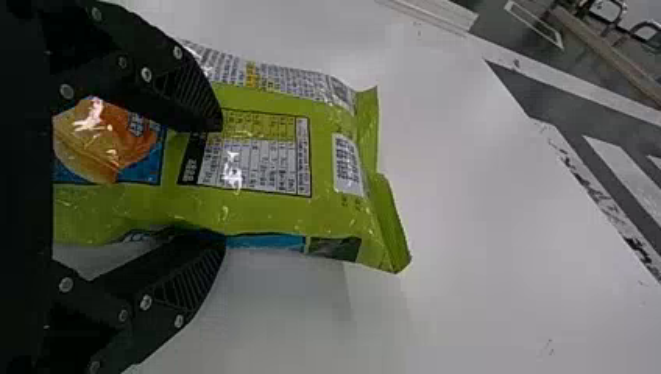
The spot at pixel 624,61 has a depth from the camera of 5.61 metres.
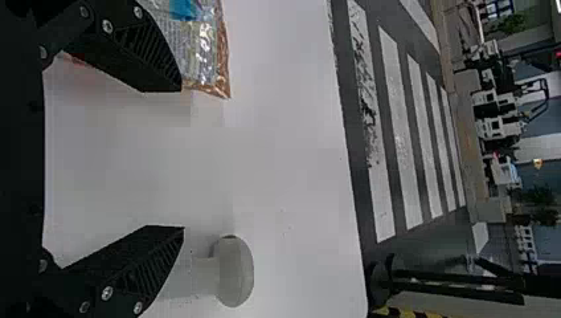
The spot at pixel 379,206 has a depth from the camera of 2.48 metres.
